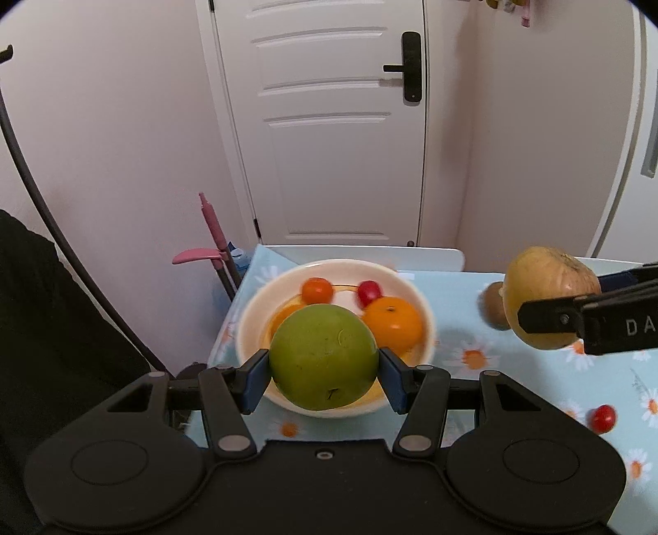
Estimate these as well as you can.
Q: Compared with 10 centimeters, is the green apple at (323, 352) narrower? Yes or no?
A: Yes
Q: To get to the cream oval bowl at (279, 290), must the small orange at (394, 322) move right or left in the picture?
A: Left
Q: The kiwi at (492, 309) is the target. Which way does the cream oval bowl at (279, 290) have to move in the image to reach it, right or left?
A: Right
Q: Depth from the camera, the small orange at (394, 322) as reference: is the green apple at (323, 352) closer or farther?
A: Closer
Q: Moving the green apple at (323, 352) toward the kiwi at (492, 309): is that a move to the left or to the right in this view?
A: Right
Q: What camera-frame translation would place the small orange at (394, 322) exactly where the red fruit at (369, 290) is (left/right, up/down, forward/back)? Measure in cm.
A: Left: 1.5 centimeters, then up: 2.8 centimeters, then forward: 6.5 centimeters
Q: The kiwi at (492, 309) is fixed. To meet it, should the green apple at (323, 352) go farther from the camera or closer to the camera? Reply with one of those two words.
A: Farther
